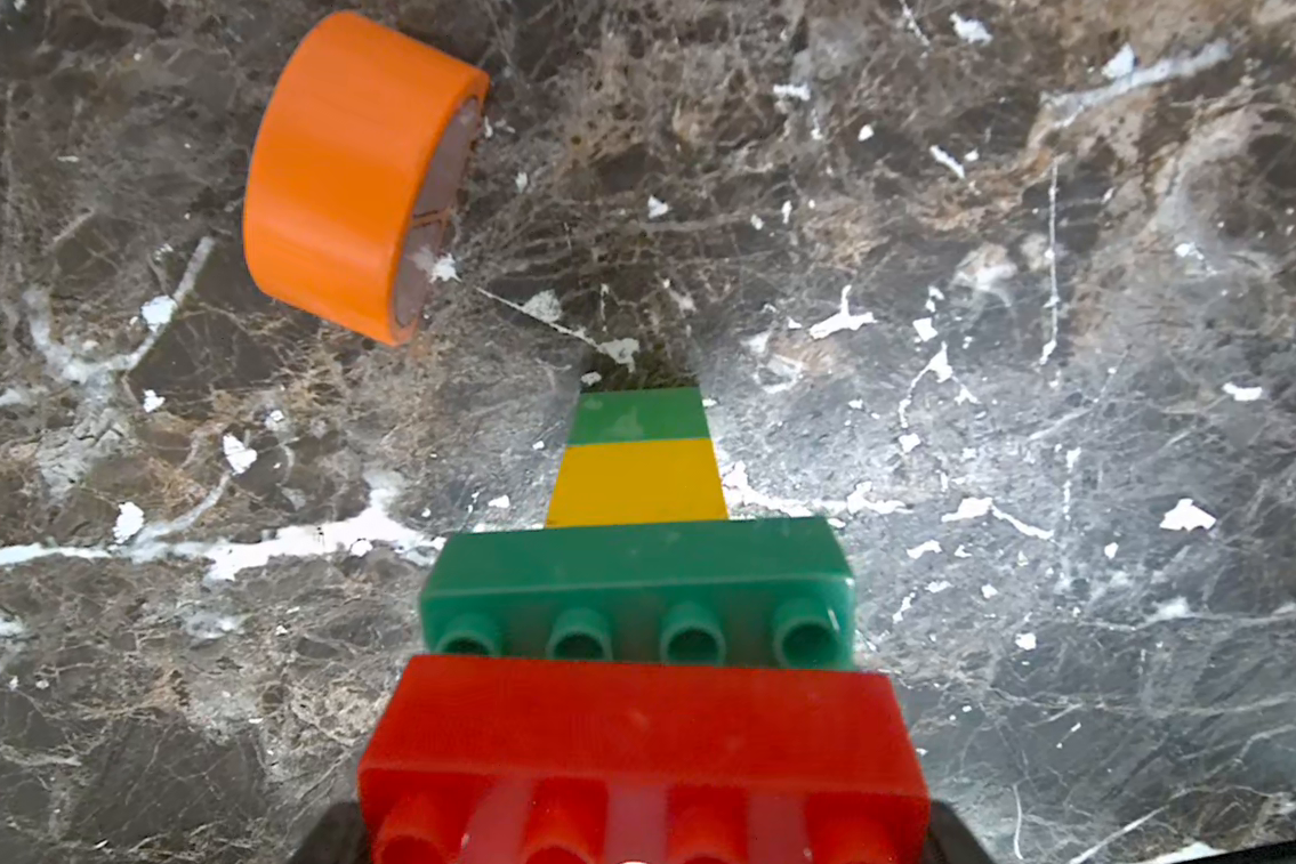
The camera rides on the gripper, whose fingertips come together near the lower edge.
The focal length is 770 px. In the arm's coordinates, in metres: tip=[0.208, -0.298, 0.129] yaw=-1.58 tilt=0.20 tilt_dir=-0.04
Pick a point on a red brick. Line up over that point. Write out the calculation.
Red brick: pixel (641, 748)
Where the gripper would land: (632, 849)
Error right in the image ~ 0.001 m
Error up in the image ~ 0.016 m
Image right, in the arm's axes = (cos(yaw), sin(yaw)) = (cos(-1.58), sin(-1.58)) = (-0.009, -1.000)
Image up, in the arm's axes = (-sin(yaw), cos(yaw)) = (1.000, -0.009)
Move = error right * image right + error up * image up = 0.001 * (-0.009, -1.000) + 0.016 * (1.000, -0.009) = (0.016, -0.001) m
New position = tip + move = (0.208, -0.298) + (0.016, -0.001) = (0.224, -0.299) m
Distance to move = sqrt(0.016**2 + (-0.001)**2) = 0.016 m
Lined up before moving (within 0.02 m)? 0.016 < 0.02, so yes
